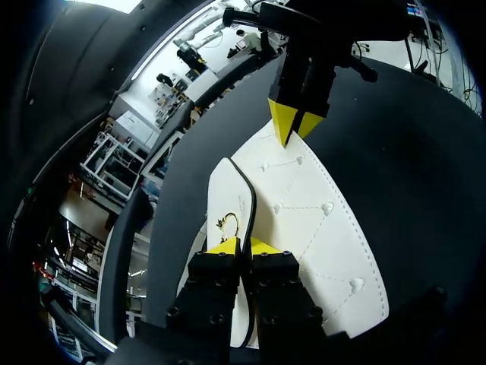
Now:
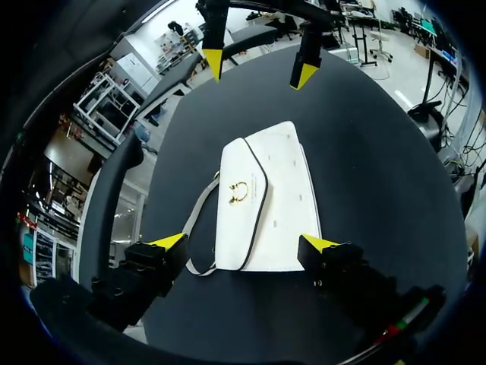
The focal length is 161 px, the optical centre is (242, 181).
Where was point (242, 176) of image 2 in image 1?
[229, 205]
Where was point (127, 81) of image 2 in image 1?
[130, 139]
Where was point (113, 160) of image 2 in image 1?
[123, 214]
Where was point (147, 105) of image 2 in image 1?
[150, 158]
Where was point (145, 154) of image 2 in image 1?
[154, 207]
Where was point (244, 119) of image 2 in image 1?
[235, 143]
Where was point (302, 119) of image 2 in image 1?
hidden
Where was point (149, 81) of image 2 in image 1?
[152, 137]
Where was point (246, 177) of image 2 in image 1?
[234, 205]
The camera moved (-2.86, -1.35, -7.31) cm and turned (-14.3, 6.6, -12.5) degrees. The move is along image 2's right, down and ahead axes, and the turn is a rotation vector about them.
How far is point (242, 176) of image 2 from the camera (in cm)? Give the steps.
In image 1: (229, 205)
Lens distortion: small
Without the rotation = (229, 205) rotated by (14.3, -6.6, 12.5) degrees = (210, 159)
Shift in x = 210 - 242 = -32 px
Pixels from centre = 210 - 242 = -32 px
Depth = (focal length * move right - pixels from centre * move ahead) / shift = (161 * (-2.86) - (-32) * (-7.31)) / (-32) = (-460.46 - 233.92) / (-32) = -694.38 / (-32) = 21.7 cm
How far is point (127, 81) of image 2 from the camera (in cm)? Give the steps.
In image 1: (130, 139)
Lens distortion: too large to triangulate
Estimated depth: about 272.5 cm
